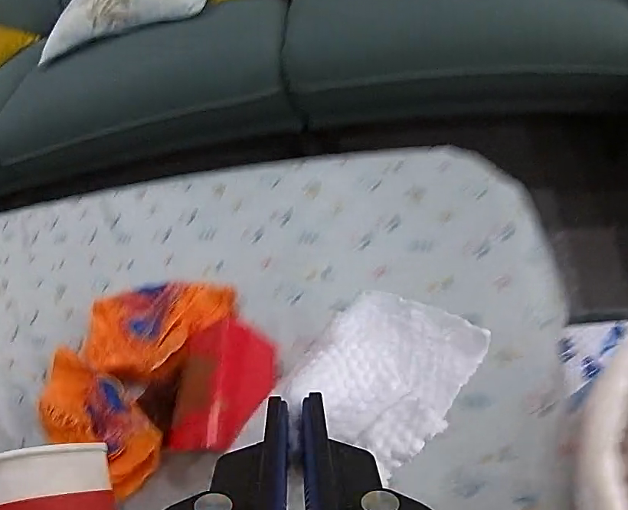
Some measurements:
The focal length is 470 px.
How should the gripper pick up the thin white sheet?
Pinch a raised fold or edge gently and lift slowly so it doesn't tear.
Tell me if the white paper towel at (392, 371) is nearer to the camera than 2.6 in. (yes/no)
No
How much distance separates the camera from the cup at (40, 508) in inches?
The camera sees the cup at (40, 508) at a depth of 5.5 in.
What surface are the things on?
A pale table with a small speckled pattern
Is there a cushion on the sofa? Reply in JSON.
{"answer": "yes"}
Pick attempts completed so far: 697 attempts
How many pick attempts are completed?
697 attempts
